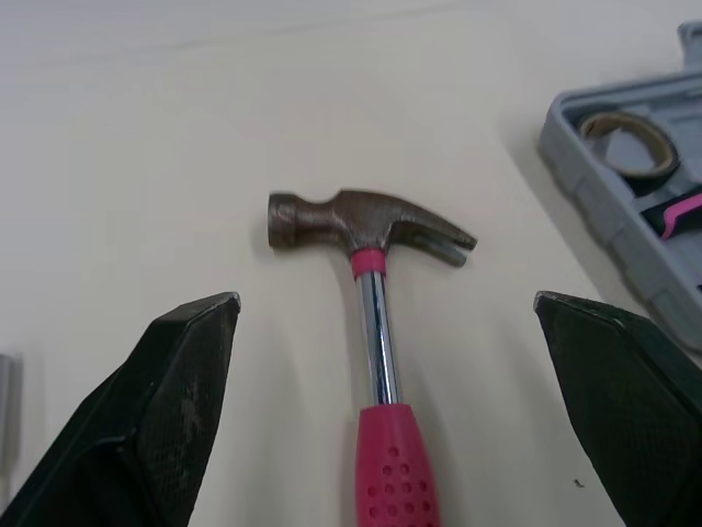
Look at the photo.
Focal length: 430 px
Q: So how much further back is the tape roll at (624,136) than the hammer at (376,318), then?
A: about 4.0 cm
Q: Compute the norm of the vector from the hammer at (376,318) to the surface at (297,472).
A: about 5.0 cm
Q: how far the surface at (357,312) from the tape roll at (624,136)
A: about 13.6 cm
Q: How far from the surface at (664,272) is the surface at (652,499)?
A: about 10.0 cm
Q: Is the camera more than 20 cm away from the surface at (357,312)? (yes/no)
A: no
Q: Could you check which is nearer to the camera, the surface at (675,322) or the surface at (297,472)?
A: the surface at (297,472)
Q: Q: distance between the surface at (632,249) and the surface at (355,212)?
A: about 9.8 cm
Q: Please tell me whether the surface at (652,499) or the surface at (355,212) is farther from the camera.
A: the surface at (355,212)
